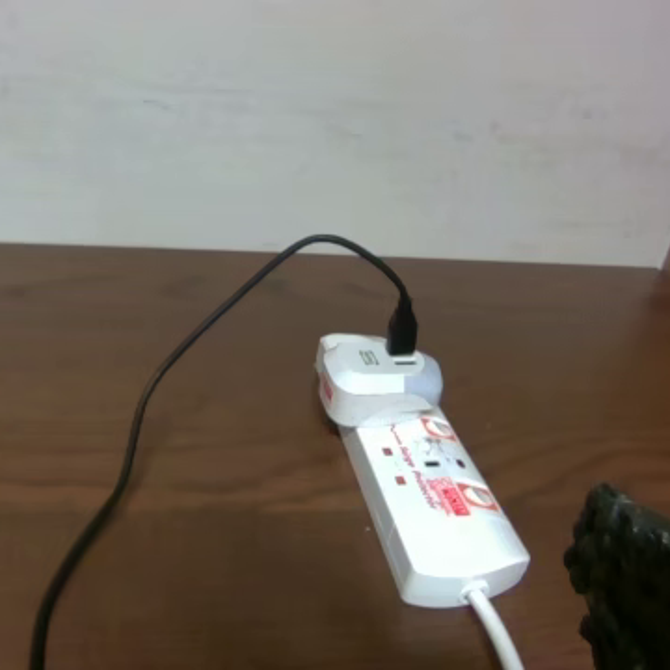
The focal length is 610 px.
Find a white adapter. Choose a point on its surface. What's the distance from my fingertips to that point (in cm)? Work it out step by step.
Where the fingertips would meet: at (255, 554), depth ≈ 9.5 cm
White adapter: at (455, 549), depth ≈ 28.2 cm
Forward = object depth - fingertip depth = 28.2 - 9.5 = 18.7 cm
Right of the fingertips ≈ 9.3 cm
Down from the fingertips ≈ 6.7 cm
Total distance = sqrt(forward^2 + right^2 + down^2) = sqrt(18.7^2 + 9.3^2 + 6.7^2) = 21.9 cm
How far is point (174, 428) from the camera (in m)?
0.38
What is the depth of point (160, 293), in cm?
53.5
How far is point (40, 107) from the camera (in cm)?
53.5
